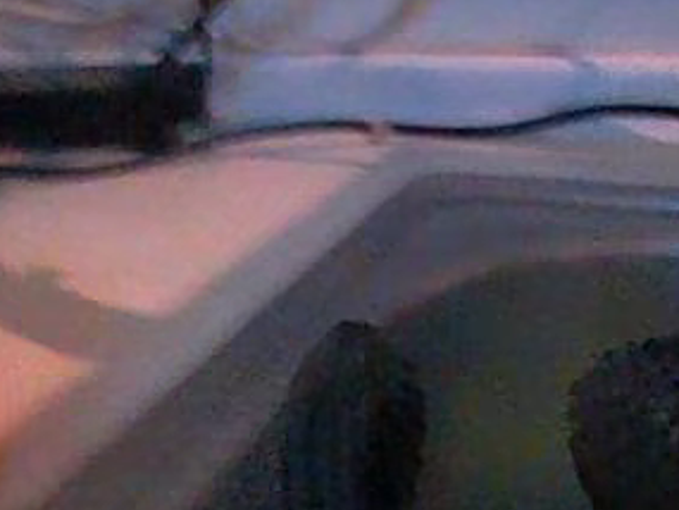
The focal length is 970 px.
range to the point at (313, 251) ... 36.1 cm
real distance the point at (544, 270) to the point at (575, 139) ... 10.4 cm
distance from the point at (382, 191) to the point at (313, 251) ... 5.4 cm
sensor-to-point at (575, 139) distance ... 42.0 cm
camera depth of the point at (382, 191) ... 40.0 cm
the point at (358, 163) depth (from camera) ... 42.9 cm
